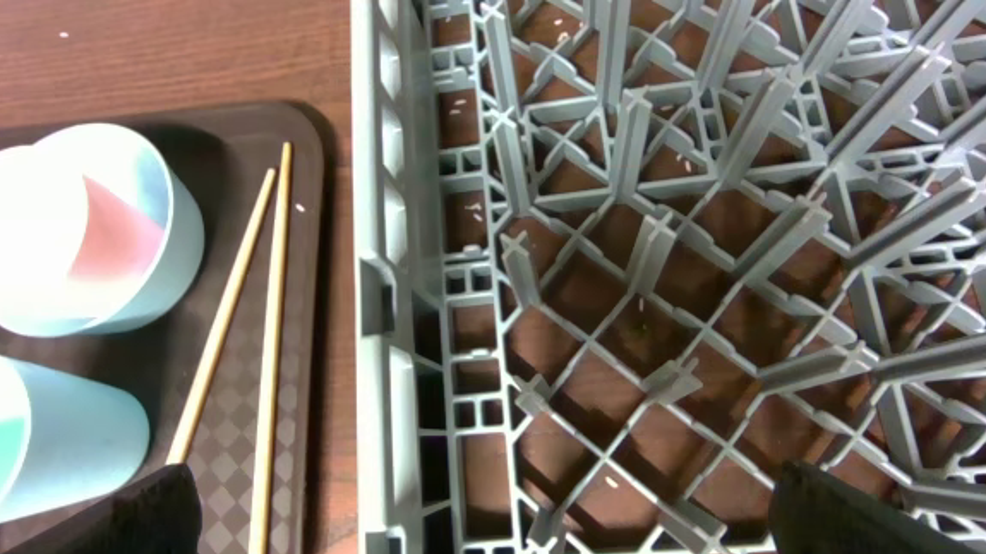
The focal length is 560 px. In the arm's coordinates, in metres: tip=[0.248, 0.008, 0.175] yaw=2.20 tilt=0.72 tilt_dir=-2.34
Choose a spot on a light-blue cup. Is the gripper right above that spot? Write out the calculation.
Light-blue cup: at (45, 429)
Spot straight below the gripper: (547, 480)
Error right in the picture ≈ -0.208 m
Error up in the picture ≈ 0.019 m
Picture right, in the arm's axes = (cos(yaw), sin(yaw)) = (cos(2.20), sin(2.20)) = (-0.589, 0.808)
Picture up, in the arm's axes = (-sin(yaw), cos(yaw)) = (-0.808, -0.589)
Move = error right × picture right + error up × picture up = -0.208 × (-0.589, 0.808) + 0.019 × (-0.808, -0.589) = (0.107, -0.179) m
Goal = tip + move = (0.248, 0.008) + (0.107, -0.179) = (0.355, -0.171) m
Length of the move = √(0.107² + (-0.179)²) = 0.209 m
Lined up (within 0.02 m)? 0.209 ≥ 0.02, so no
